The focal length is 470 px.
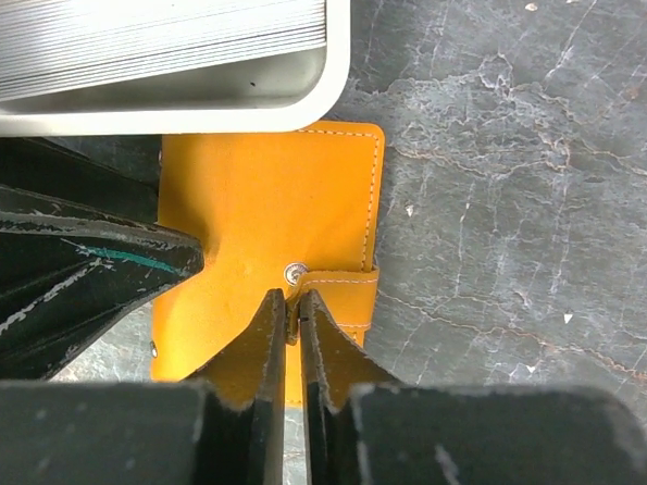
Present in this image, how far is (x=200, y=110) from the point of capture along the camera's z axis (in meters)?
0.107

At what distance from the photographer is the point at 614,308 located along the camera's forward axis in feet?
0.584

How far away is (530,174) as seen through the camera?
6.59 inches

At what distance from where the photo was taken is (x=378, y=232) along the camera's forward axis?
17.3cm

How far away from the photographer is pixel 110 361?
0.189 meters

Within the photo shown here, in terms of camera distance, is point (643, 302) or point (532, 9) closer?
point (532, 9)

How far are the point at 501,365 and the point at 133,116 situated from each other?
157mm

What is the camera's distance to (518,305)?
17.9 cm

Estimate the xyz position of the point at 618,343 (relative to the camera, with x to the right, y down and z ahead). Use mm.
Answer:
(110, 38, 181)

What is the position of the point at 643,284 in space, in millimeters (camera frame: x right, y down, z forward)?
(116, 15, 176)

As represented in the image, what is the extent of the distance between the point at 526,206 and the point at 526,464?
0.502 feet

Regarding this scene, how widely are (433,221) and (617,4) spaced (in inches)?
3.49

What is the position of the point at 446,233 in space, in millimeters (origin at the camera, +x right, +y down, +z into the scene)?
(44, -3, 173)

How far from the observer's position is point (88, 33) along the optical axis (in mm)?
107

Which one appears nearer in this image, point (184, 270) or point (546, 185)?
point (184, 270)

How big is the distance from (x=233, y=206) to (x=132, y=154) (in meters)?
0.049

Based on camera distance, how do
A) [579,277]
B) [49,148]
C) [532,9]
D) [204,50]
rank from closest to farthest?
[204,50] < [49,148] < [532,9] < [579,277]

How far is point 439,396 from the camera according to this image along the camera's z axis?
3.4 centimetres

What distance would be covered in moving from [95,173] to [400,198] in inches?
4.07

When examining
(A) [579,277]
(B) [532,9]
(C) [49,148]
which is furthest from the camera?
(A) [579,277]

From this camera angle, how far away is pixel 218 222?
15.2 centimetres

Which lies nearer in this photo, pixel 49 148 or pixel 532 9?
pixel 49 148

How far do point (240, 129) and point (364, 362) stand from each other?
2.27 inches
